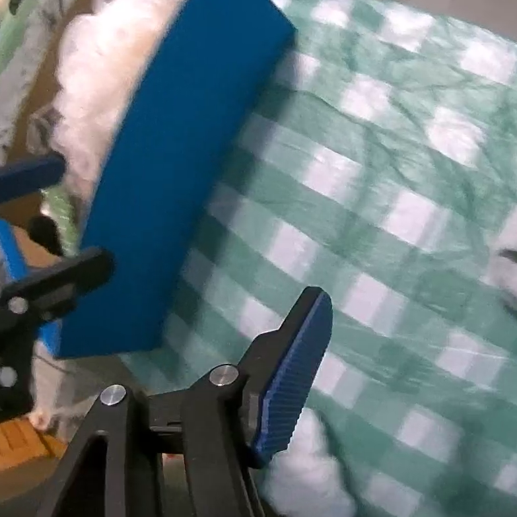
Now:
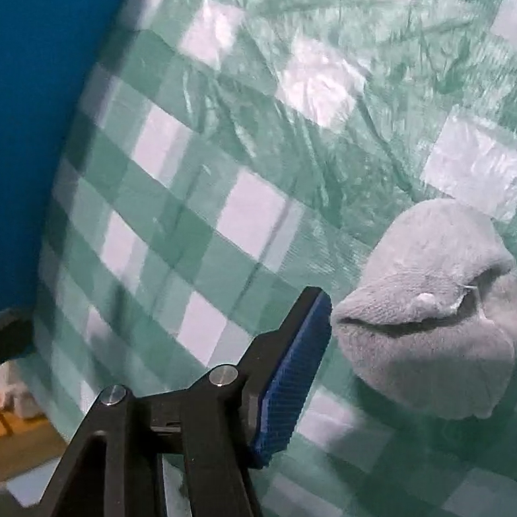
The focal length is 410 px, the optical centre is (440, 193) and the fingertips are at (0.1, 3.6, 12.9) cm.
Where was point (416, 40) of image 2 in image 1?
[513, 111]
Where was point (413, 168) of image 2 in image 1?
[516, 185]
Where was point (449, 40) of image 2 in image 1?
out of view
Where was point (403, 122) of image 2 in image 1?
[509, 159]
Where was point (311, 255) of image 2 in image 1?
[456, 240]
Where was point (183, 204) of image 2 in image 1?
[356, 214]
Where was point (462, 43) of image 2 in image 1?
out of view
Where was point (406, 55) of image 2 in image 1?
[508, 120]
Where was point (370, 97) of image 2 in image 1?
[489, 145]
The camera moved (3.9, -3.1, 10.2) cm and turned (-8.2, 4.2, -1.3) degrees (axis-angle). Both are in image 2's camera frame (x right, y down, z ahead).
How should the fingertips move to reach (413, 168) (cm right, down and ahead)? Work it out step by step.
Same point in image 1: (516, 185)
Lens distortion: small
With the camera's turn undone = (516, 185) rotated by (8.2, -4.2, 1.3) degrees = (487, 128)
Shift in x = 487 − 413 = 74 px
Pixels from centre = 487 − 440 = 47 px
Depth = (focal length × move right − pixels from centre × move ahead) ÷ shift = (410 × 3.9 − 47 × 10.2) ÷ 74 = (1599 − 479.4) ÷ 74 = 1119.6 ÷ 74 = 15.1 cm
Right of the camera = (x − centre x) × depth ÷ focal length = (413 − 440) × 15.1 ÷ 410 = -1.0 cm
Down from the camera = (y − centre y) × depth ÷ focal length = (168 − 193) × 15.1 ÷ 410 = -0.9 cm
Offset = (right, down, depth) − fingertips = (-1.0, -0.9, 15.1) − (0.1, 3.6, 12.9) = (-1.1, -4.5, 2.2) cm
If I closed now, would that point be between the fingertips? no
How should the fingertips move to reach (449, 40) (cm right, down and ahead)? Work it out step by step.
Same point in image 1: out of view, so can't triangulate
Depth ≈ 14.5 cm
Right of the camera ≈ 0.3 cm
Down from the camera ≈ -5.7 cm
Offset = (right, down, depth) − fingertips = (0.3, -5.7, 14.5) − (0.1, 3.6, 12.9) = (0.2, -9.3, 1.6) cm
If I closed now, would that point be between the fingertips? no
